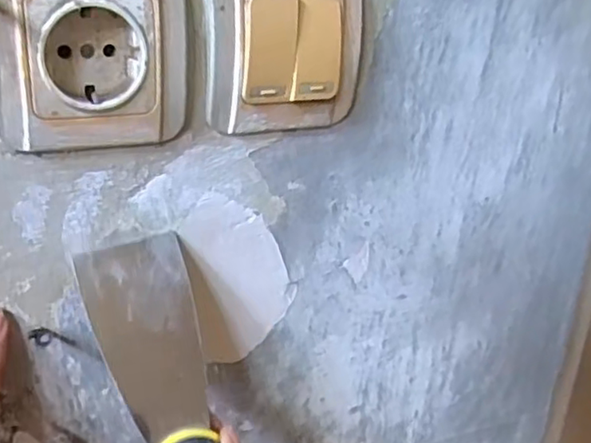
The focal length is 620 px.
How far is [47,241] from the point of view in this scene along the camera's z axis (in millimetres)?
274

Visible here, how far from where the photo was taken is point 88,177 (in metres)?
0.272

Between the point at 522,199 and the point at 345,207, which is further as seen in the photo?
the point at 522,199

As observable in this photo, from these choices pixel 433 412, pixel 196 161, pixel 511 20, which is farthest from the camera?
pixel 433 412

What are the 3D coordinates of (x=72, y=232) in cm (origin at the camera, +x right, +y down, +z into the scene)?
(-10.2, 0.5, 27.8)

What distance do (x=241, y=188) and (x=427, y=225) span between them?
13.3 centimetres

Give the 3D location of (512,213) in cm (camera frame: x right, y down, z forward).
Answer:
(14.3, -0.6, 41.9)

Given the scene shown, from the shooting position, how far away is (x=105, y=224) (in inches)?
11.21

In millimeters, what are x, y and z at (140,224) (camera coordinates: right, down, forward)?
(-74, 1, 292)

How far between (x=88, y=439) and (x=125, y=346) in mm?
81

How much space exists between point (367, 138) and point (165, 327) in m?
0.148

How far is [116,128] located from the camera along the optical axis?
0.865 feet

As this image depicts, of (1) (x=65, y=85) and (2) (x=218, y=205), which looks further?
(2) (x=218, y=205)

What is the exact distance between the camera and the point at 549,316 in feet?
1.565

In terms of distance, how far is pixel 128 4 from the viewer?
244 millimetres

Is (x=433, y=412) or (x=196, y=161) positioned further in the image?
(x=433, y=412)

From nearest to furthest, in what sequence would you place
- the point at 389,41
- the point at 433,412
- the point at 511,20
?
1. the point at 389,41
2. the point at 511,20
3. the point at 433,412

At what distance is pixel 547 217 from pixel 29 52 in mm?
350

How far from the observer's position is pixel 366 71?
0.322 m

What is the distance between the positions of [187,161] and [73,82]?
6.3 cm

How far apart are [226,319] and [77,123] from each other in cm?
13.6

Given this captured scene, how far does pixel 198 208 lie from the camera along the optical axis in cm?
30.5

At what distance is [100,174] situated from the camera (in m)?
0.274
